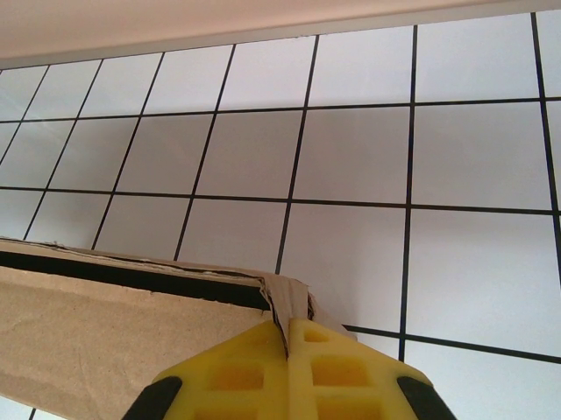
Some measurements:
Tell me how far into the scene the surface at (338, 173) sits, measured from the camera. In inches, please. Depth: 12.0 inches.
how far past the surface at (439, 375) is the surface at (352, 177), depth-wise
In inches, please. 2.8 inches farther.
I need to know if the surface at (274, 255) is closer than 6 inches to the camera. no
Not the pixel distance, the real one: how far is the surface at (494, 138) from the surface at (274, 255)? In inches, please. Just about 8.0 inches.
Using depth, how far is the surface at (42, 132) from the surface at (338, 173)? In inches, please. About 15.5 inches.
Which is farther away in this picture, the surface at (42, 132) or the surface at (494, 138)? The surface at (42, 132) lies farther out.
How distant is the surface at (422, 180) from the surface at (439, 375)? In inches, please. Straight line: 5.7 inches.
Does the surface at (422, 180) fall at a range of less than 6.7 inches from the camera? no
